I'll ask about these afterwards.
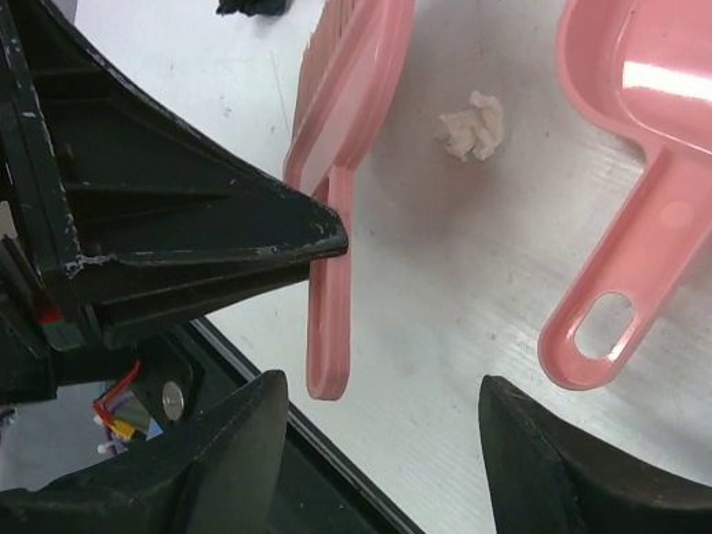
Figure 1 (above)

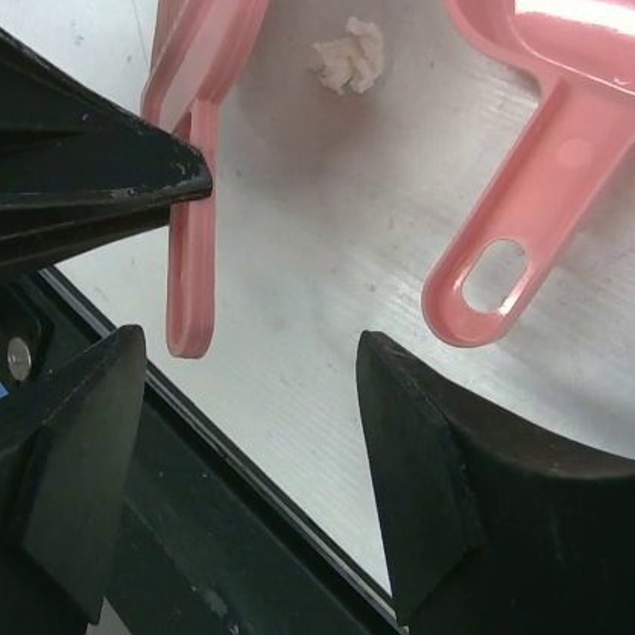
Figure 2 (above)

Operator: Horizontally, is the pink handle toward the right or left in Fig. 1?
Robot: right
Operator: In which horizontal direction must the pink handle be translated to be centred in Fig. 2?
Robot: left
